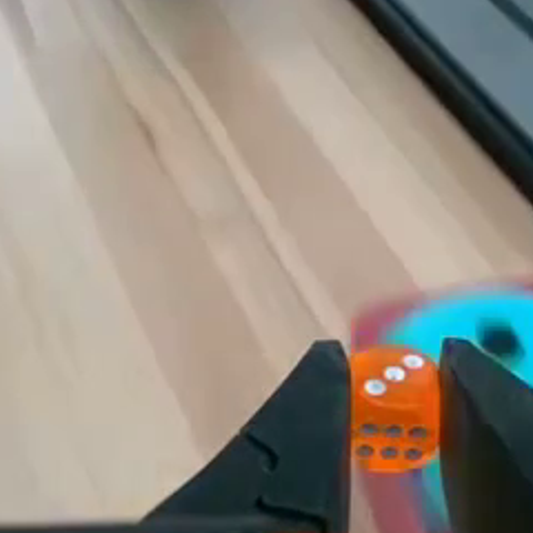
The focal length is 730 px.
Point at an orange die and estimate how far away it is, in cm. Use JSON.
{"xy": [394, 374], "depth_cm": 10.4}
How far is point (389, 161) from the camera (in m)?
0.44
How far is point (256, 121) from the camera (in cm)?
45.1
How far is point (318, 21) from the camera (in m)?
0.53
